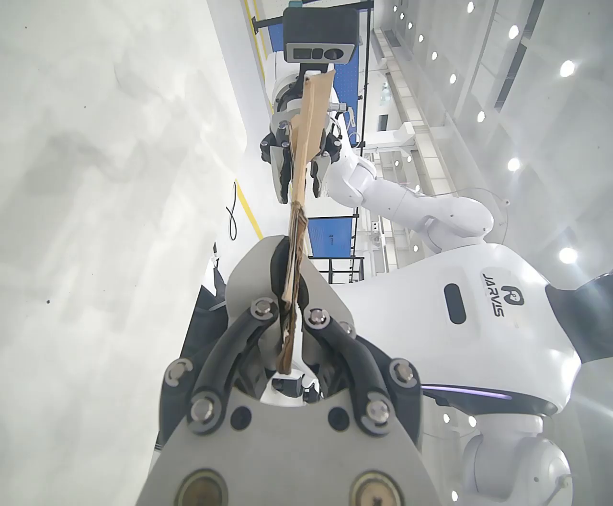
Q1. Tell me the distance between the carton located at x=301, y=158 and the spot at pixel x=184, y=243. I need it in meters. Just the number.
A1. 0.324

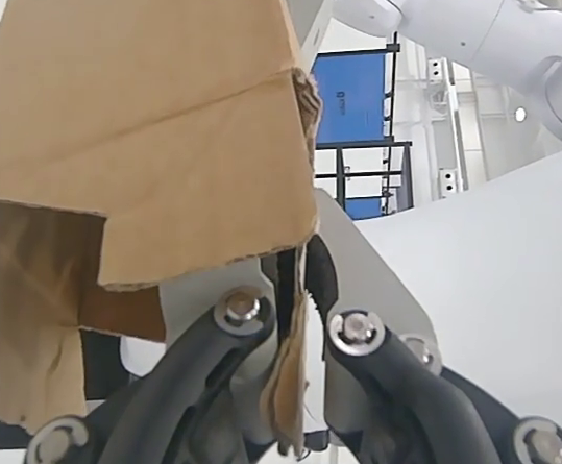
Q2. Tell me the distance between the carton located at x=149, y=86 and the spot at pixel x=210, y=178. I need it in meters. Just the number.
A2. 0.028

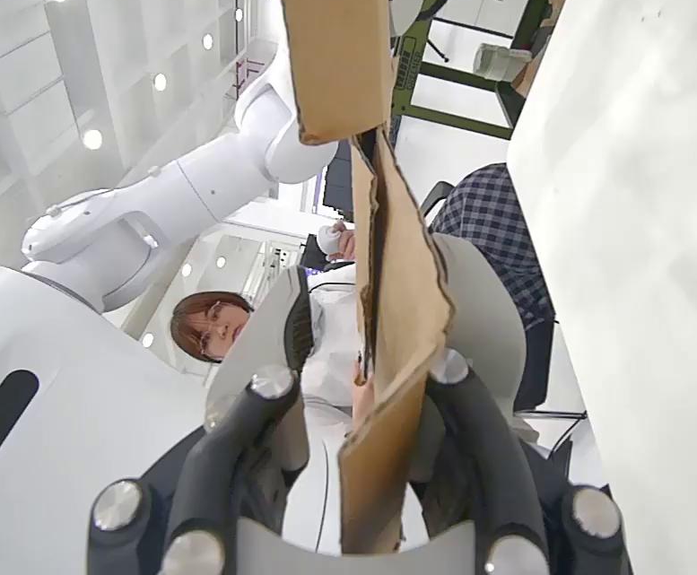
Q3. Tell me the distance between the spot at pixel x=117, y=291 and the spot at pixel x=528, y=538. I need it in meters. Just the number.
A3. 0.551

